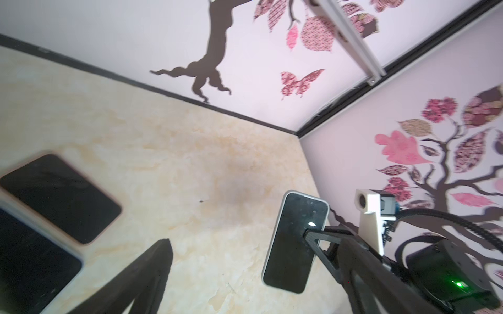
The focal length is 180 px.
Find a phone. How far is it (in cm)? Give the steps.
Location: (302, 214)
Endpoints: (281, 289), (308, 195)
Size in the image = √((308 − 281)² + (289 − 195)²) = 98 px
True size ≈ 14.9 cm
Distance from the camera = focal length × true size ÷ size in the image = 180 × 14.9 ÷ 98 = 27.4 cm
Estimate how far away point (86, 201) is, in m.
0.30
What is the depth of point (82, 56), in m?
0.41
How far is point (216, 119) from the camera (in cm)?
60.1
